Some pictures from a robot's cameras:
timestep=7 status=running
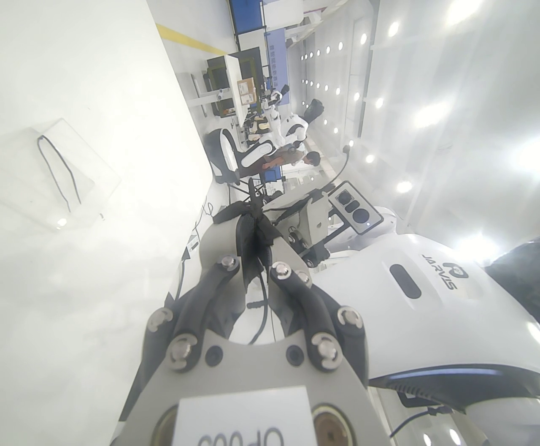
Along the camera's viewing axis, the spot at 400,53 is 389 centimeters out.
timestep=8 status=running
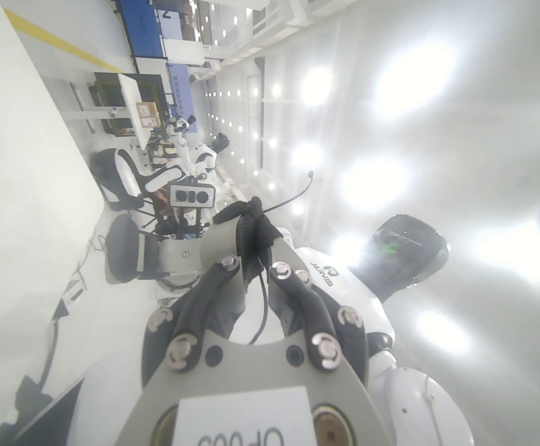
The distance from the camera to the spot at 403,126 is 224 centimeters.
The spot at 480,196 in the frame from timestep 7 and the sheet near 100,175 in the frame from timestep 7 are 481 centimeters apart.
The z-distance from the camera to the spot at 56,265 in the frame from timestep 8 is 36 centimeters.
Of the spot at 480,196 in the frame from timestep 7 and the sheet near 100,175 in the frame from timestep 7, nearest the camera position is the sheet near 100,175 in the frame from timestep 7.
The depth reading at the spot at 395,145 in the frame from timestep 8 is 235 centimeters.
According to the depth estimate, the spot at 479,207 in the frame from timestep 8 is 189 centimeters from the camera.
